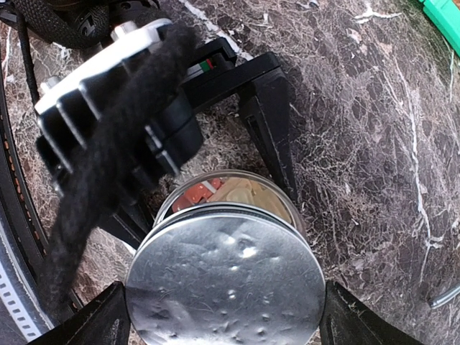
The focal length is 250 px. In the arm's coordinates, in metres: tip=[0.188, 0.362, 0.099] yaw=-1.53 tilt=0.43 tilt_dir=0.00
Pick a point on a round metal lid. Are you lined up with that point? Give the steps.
Round metal lid: at (223, 276)
Spot straight below the gripper: (224, 297)
Error right in the picture ≈ 0.000 m
Error up in the picture ≈ 0.015 m
Picture right, in the arm's axes = (cos(yaw), sin(yaw)) = (cos(-1.53), sin(-1.53)) = (0.041, -0.999)
Picture up, in the arm's axes = (-sin(yaw), cos(yaw)) = (0.999, 0.041)
Move = error right × picture right + error up × picture up = 0.000 × (0.041, -0.999) + 0.015 × (0.999, 0.041) = (0.015, 0.001) m
Goal = tip + move = (0.188, 0.362) + (0.015, 0.001) = (0.203, 0.363) m
Distance to move = √(0.015² + 0.001²) = 0.015 m
Lined up (within 0.02 m)? 0.015 < 0.02, so yes
